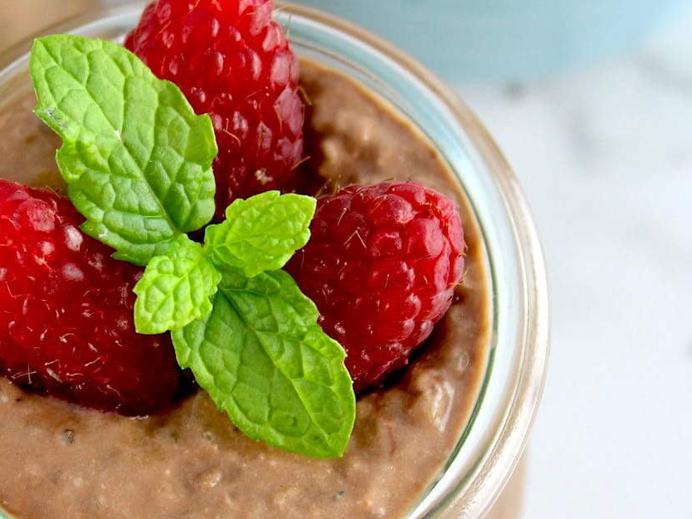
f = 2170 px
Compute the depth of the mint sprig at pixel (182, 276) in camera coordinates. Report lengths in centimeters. 21.1 centimeters
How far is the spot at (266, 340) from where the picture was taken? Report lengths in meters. 0.212 meters
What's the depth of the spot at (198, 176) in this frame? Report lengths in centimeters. 21.4 centimeters
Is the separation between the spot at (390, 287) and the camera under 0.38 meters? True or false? True
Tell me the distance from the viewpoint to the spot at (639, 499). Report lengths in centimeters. 30.4 centimeters
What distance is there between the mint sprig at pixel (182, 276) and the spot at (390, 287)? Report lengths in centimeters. 2.0 centimeters
